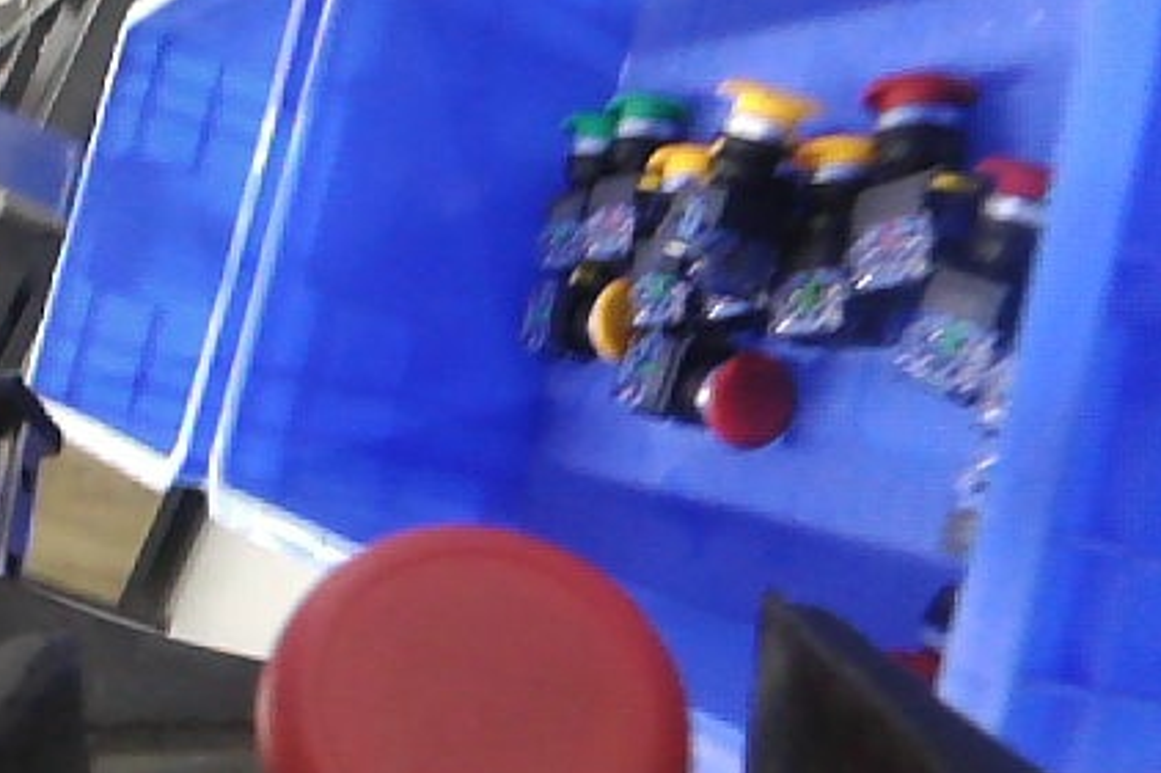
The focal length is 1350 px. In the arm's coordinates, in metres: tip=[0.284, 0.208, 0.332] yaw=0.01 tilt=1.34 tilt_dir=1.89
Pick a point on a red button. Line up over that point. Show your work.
Red button: at (471, 713)
Going straight down, the gripper lands at: (422, 722)
Offset right in the picture: about 0.003 m
Offset up in the picture: about 0.001 m
Picture right, in the arm's axes = (cos(yaw), sin(yaw)) = (cos(0.01), sin(0.01)) = (1.000, 0.010)
Picture up, in the arm's axes = (-sin(yaw), cos(yaw)) = (-0.010, 1.000)
Move = offset right * picture right + offset up * picture up = 0.003 * (1.000, 0.010) + 0.001 * (-0.010, 1.000) = (0.003, 0.001) m
Goal = tip + move = (0.284, 0.208) + (0.003, 0.001) = (0.287, 0.209) m
Length of the move = sqrt(0.003^2 + 0.001^2) = 0.003 m
Lined up to begin with (within 0.02 m)? 0.003 < 0.02, so yes
